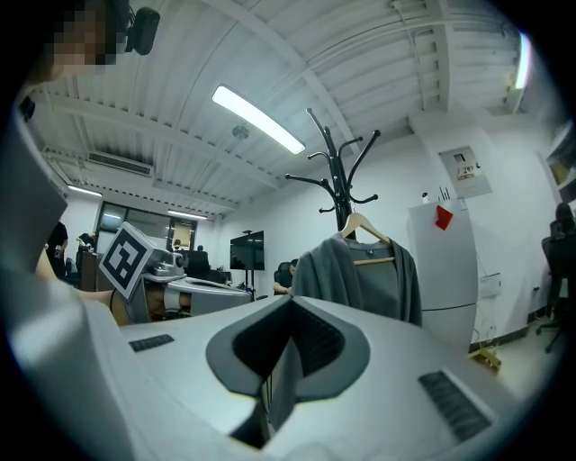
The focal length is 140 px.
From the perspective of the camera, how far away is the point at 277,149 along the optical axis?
6.553 feet

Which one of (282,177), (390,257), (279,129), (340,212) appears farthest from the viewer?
(282,177)

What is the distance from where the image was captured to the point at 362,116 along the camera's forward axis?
133.2cm

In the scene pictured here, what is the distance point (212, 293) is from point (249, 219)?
3.393 metres

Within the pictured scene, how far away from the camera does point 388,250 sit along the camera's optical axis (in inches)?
14.31

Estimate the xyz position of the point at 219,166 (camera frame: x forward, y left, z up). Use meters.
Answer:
(2.256, 1.349, 1.189)

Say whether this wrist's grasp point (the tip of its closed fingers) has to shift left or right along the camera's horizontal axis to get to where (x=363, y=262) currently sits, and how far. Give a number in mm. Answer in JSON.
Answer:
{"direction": "right", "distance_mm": 185}

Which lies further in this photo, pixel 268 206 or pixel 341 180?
pixel 268 206

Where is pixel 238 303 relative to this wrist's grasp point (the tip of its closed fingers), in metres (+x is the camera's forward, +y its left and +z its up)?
(0.035, 0.054, -0.035)

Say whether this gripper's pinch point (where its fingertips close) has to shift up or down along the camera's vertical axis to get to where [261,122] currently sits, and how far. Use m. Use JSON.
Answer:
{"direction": "up", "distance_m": 1.117}

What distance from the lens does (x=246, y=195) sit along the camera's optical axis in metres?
3.465

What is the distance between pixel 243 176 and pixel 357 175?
85.80 inches

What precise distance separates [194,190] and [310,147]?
296.4cm

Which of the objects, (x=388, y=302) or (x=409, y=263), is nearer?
(x=388, y=302)

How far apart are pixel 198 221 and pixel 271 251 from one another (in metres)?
3.328

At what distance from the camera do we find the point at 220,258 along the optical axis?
13.715 feet

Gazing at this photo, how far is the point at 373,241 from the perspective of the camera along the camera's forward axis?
149.9 cm

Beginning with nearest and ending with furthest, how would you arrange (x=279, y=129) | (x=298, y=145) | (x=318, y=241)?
(x=279, y=129), (x=298, y=145), (x=318, y=241)

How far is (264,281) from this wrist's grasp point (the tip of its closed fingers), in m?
2.707

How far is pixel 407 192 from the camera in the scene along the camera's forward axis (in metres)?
1.302

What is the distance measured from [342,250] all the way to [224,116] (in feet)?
6.684

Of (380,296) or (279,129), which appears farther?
(279,129)

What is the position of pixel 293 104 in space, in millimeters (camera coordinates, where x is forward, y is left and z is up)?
(1259, -39, 1455)

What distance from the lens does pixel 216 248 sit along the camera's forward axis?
14.567 ft

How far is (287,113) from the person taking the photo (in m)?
1.380

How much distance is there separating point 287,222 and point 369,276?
7.302ft

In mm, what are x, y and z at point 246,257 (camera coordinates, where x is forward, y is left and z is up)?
(2531, 862, -548)
